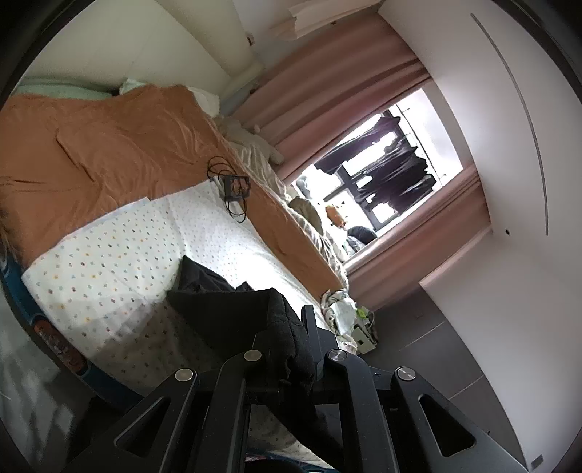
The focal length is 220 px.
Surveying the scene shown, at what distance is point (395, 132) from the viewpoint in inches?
80.37

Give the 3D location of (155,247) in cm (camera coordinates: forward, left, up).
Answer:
(46.3, 32.5, 1.5)

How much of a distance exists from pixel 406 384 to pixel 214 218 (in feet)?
2.840

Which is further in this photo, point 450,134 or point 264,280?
point 450,134

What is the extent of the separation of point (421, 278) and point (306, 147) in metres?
1.819

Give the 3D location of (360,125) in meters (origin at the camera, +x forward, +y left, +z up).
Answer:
(1.571, -0.560, 1.060)

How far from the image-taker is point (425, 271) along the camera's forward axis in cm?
215.2

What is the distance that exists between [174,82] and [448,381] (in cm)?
269.3

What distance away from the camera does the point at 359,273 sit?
2.092m

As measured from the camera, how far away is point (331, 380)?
0.072m

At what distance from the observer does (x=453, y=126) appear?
1.490 metres

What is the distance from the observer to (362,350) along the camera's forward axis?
78.82 inches

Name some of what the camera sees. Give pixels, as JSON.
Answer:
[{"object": "black garment", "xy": [218, 309]}]

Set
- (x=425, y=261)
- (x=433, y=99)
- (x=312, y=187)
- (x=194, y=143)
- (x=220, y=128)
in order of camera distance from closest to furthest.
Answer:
1. (x=194, y=143)
2. (x=220, y=128)
3. (x=433, y=99)
4. (x=425, y=261)
5. (x=312, y=187)

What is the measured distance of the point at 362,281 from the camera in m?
2.145

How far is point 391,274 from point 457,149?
59.93 inches

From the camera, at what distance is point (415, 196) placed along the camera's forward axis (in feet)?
7.169

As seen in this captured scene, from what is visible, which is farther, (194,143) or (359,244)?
(359,244)
